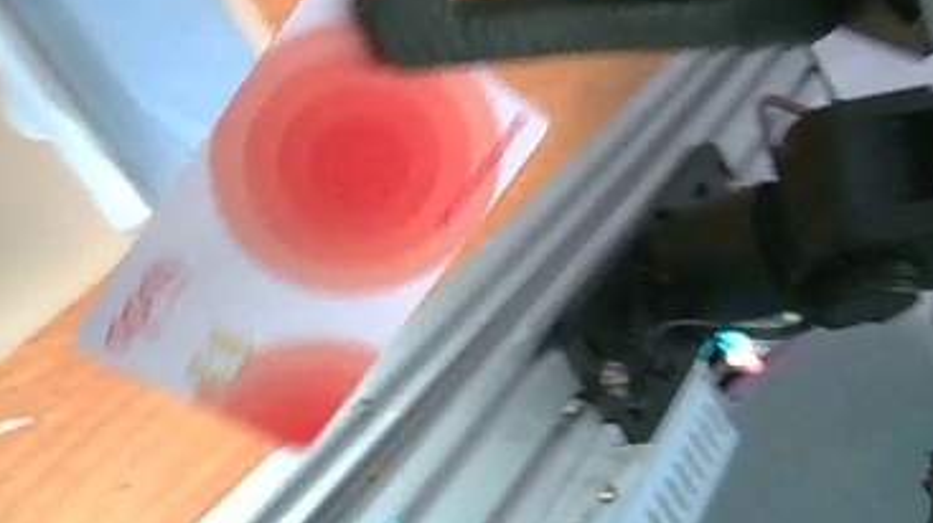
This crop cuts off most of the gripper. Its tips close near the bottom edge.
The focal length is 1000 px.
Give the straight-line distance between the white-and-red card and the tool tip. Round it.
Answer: Measured from the fingertips, the white-and-red card is 9 cm away.
